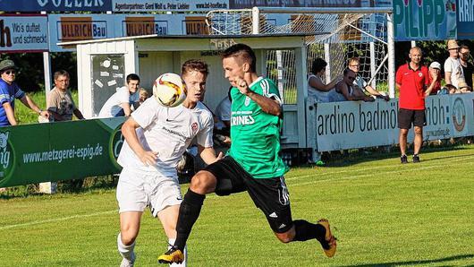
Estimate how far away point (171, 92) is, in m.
9.227
